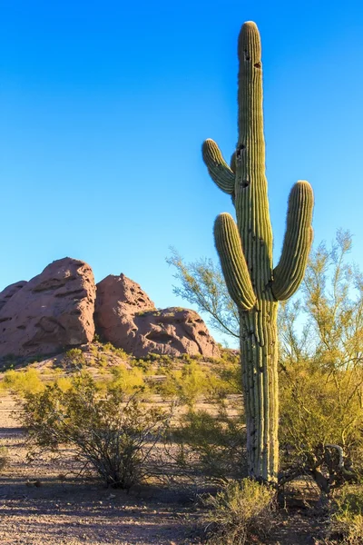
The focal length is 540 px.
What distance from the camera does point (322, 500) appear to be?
20.3 ft

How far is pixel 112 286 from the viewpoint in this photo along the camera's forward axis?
40.2m

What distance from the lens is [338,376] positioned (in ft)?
24.7

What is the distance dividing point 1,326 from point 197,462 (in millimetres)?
33796

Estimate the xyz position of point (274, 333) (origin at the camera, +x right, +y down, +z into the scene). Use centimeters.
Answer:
(114, 75, 664)

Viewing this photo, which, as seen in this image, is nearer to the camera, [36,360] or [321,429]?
[321,429]

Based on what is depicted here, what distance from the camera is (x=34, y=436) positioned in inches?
321

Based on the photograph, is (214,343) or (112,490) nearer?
(112,490)

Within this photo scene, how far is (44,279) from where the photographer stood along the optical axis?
38.7 metres

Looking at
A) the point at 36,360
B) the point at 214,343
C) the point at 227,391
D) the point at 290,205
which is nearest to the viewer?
the point at 290,205

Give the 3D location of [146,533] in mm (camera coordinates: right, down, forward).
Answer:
(-373, 2785, 5770)

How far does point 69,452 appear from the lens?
33.8ft

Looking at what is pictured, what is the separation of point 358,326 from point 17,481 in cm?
564

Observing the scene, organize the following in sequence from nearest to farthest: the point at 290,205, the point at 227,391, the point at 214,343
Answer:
the point at 290,205 < the point at 227,391 < the point at 214,343

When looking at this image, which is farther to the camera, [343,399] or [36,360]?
[36,360]

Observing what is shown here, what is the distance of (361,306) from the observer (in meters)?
7.83

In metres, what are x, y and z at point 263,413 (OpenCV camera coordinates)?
(0.96, 1.66, 6.34)

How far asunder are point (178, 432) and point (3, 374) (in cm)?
2548

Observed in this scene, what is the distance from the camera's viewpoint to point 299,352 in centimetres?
812

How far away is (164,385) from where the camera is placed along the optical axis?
10672 mm

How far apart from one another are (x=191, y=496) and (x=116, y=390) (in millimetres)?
2088

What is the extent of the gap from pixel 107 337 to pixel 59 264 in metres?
6.50

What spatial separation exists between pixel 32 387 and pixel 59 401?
528 inches
